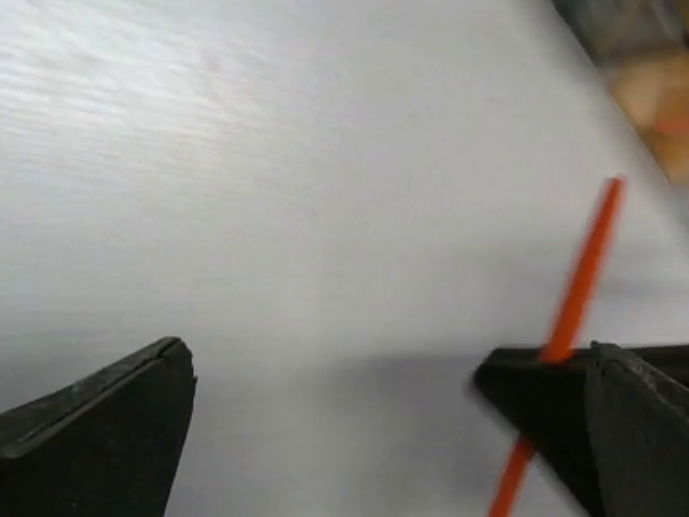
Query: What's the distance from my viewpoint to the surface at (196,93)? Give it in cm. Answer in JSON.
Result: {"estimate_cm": 28.1}
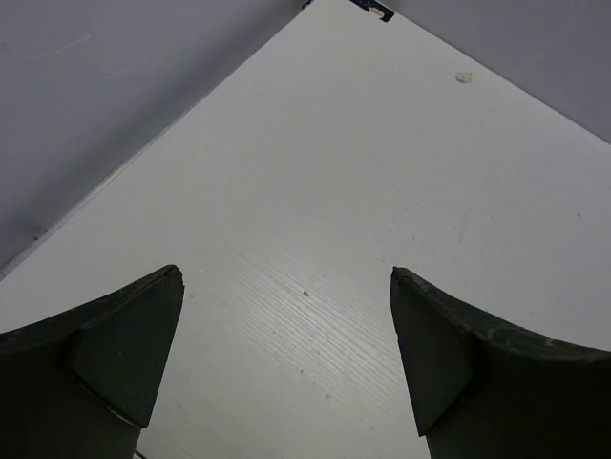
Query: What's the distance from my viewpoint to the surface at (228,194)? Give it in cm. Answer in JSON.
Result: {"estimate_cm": 43.8}
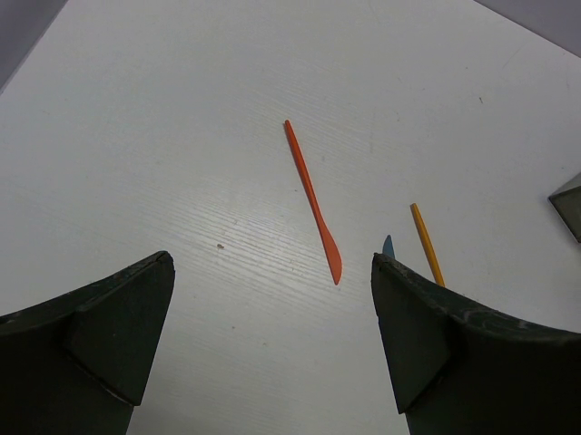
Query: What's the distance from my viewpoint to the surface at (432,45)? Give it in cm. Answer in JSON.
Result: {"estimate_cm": 48.8}
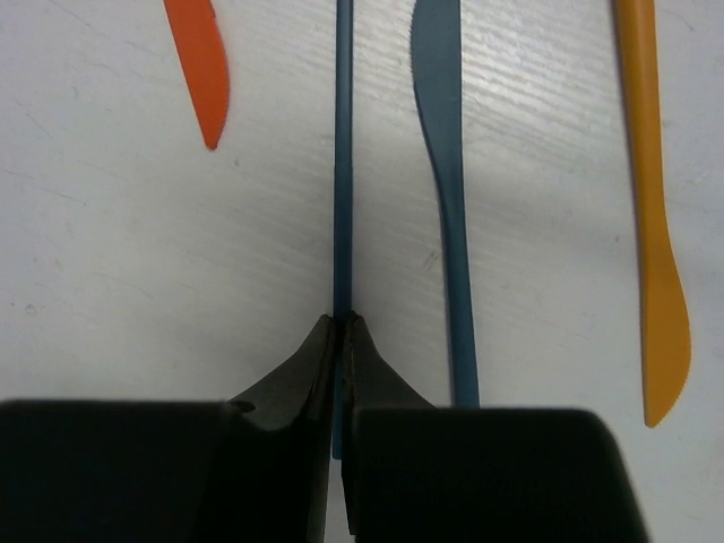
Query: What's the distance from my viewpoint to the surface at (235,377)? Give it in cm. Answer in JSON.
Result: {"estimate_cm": 15.9}
